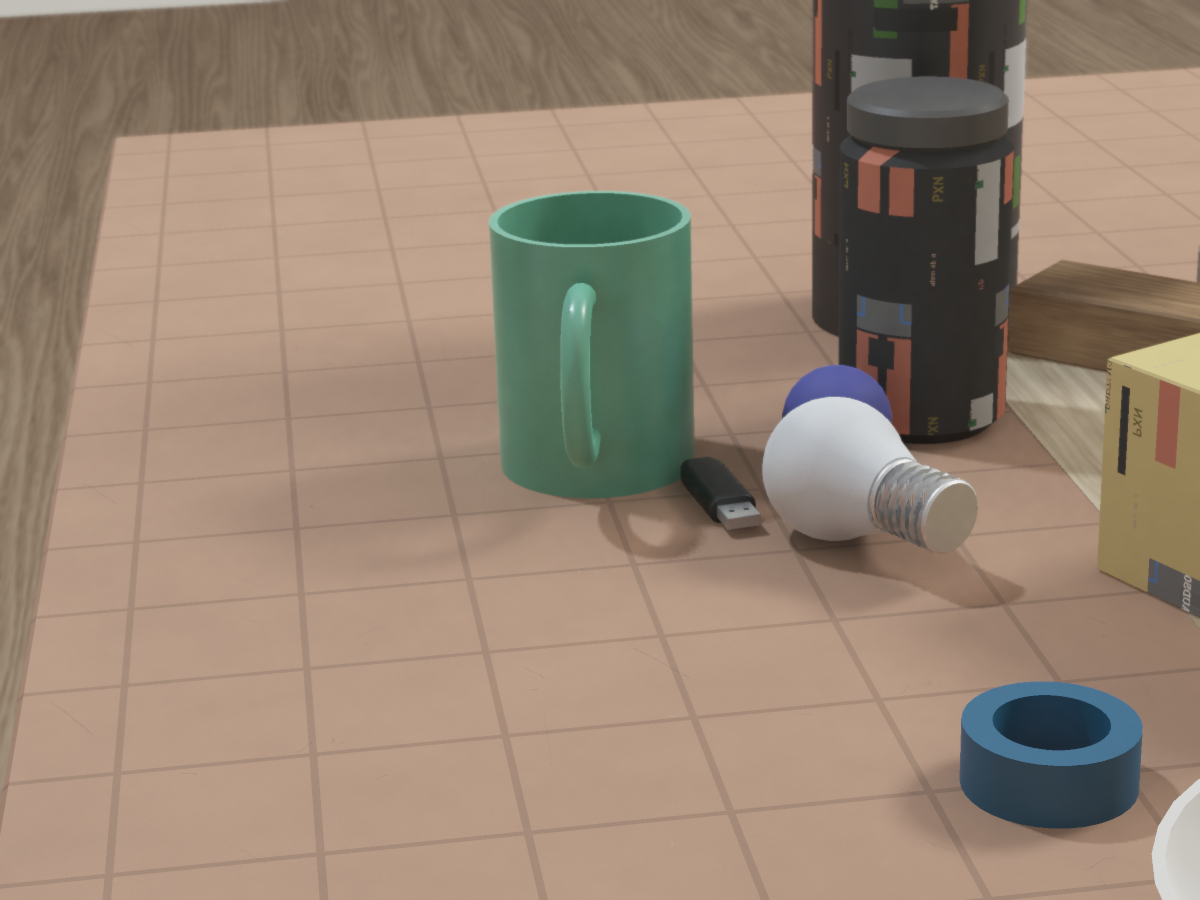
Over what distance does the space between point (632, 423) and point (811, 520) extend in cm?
8.6

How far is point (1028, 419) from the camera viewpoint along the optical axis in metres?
0.923

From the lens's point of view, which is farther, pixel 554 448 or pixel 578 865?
pixel 554 448

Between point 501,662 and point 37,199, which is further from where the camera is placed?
point 37,199

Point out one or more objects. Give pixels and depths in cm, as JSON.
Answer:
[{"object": "bulb", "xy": [861, 479], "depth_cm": 78.8}]

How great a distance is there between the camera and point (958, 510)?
0.777 meters

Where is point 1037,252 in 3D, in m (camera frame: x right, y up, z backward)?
(0.205, 0.092, -1.125)

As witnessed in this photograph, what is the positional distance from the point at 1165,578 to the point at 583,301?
0.699 feet

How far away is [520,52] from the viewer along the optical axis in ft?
15.091

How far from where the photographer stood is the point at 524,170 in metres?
1.291

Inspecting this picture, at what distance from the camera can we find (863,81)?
97.1 cm

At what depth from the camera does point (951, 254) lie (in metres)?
0.870

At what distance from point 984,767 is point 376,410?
0.377 m

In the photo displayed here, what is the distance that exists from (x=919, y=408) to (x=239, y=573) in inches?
10.22

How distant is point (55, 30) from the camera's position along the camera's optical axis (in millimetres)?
4933

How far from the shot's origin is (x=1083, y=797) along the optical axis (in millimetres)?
638

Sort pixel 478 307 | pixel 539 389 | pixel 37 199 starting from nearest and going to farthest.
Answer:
pixel 539 389 < pixel 478 307 < pixel 37 199

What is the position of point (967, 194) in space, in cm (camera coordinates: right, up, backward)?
(13.2, 9.2, -86.3)
